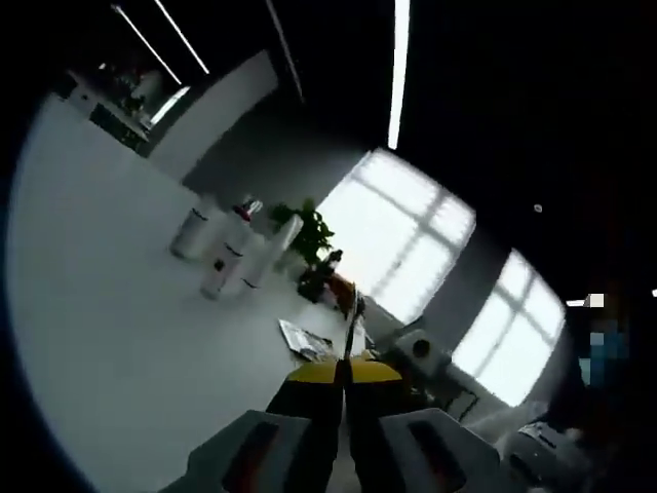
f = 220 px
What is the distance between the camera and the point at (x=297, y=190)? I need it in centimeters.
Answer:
261.8 cm
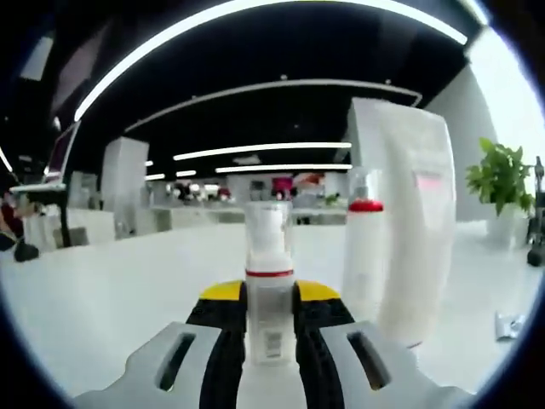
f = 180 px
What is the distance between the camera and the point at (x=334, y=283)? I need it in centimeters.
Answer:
25.5 cm
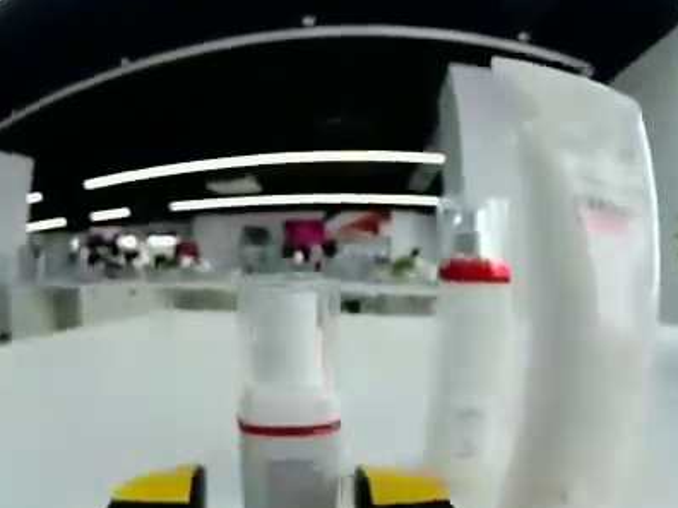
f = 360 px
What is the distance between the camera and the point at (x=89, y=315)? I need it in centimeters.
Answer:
236.5 cm
